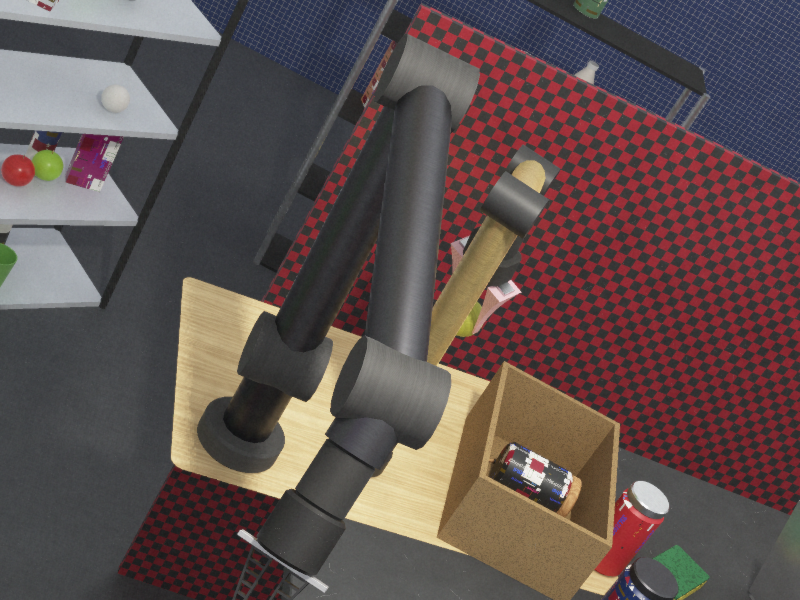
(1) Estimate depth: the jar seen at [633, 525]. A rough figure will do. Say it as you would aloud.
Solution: Six feet
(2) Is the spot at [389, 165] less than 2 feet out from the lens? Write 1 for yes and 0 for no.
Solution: 0
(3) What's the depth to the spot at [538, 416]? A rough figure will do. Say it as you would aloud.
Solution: Seven feet
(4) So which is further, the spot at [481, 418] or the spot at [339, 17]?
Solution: The spot at [339, 17]
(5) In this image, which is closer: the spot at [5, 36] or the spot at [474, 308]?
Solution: The spot at [474, 308]
